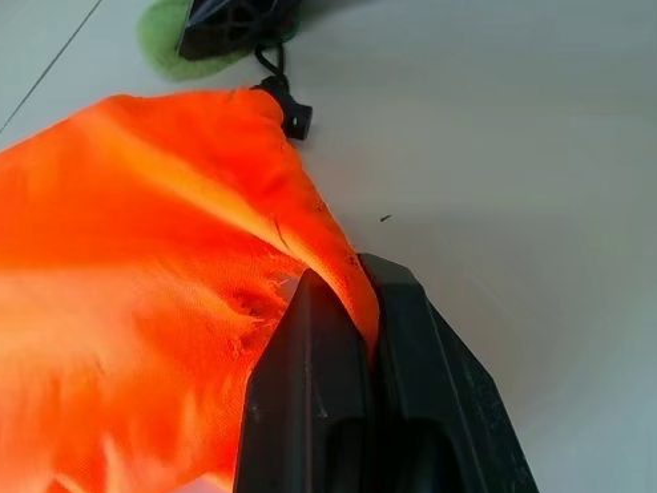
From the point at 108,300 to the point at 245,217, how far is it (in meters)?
0.047

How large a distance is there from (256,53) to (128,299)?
0.111m

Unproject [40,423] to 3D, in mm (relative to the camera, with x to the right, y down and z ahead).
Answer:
(-73, 45, 130)

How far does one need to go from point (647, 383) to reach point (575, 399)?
0.013 metres

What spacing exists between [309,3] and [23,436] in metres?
0.173

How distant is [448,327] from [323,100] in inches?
4.66

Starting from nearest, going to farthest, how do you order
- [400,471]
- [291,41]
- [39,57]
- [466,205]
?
[400,471] → [466,205] → [291,41] → [39,57]

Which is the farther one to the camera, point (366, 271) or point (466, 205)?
point (466, 205)

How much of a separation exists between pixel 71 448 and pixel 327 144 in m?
0.108

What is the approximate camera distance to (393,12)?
0.596 ft

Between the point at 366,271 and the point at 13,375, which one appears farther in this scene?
the point at 13,375

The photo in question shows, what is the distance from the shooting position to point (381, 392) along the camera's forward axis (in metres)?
0.068

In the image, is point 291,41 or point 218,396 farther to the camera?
point 291,41

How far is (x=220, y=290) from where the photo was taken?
0.366ft

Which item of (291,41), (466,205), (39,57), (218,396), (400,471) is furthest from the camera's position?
(39,57)

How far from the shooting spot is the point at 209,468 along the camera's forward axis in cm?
11.2

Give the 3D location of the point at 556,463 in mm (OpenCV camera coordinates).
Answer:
(44, 42, 104)

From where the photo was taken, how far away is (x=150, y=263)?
0.387 ft

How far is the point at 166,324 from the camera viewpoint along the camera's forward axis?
115 mm

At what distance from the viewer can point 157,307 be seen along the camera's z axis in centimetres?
11.6

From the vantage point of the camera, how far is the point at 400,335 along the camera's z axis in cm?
7.0

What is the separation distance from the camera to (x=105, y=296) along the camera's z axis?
12.3cm

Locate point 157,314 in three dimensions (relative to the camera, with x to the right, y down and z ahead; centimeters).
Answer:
(-3.8, 1.5, 11.6)
